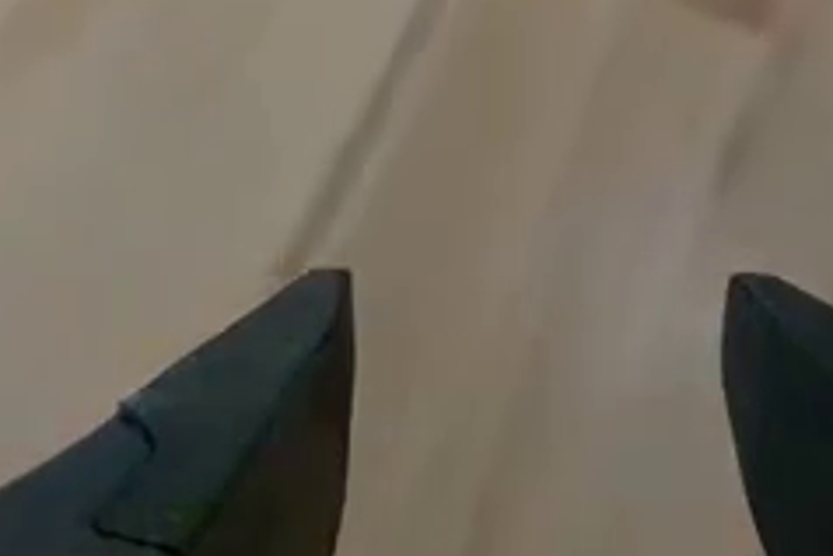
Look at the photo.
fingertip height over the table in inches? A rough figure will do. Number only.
2
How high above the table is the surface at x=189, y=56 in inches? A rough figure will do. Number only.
0
